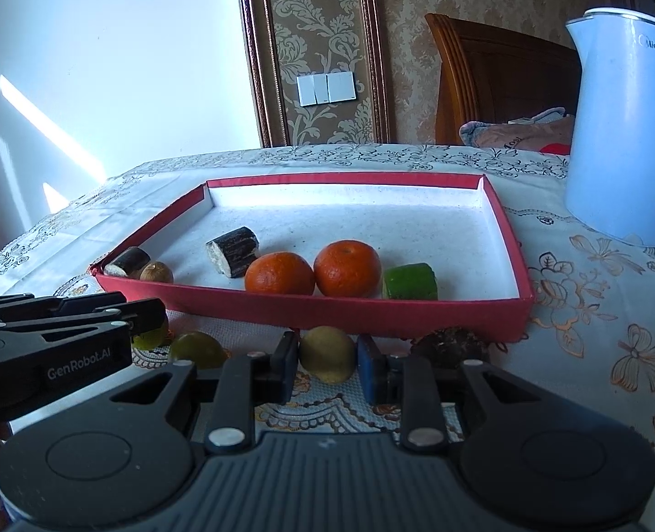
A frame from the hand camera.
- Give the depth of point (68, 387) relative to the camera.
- approximately 3.4 inches
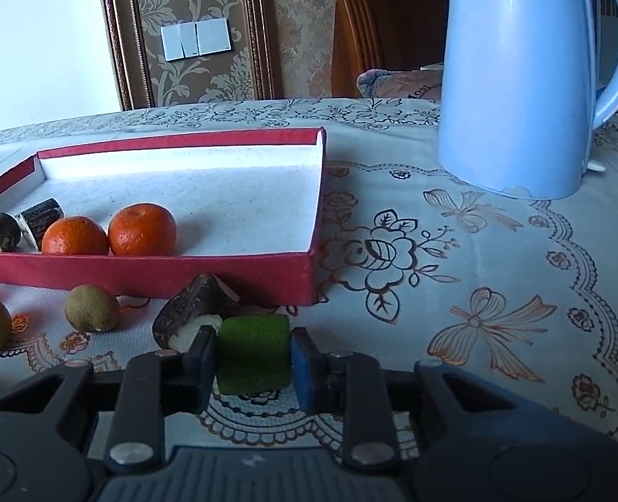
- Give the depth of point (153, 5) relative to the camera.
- approximately 31.0 inches
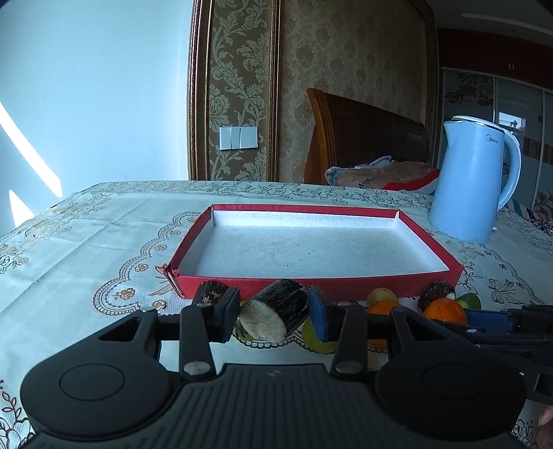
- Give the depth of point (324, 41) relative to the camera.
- approximately 44.0 inches
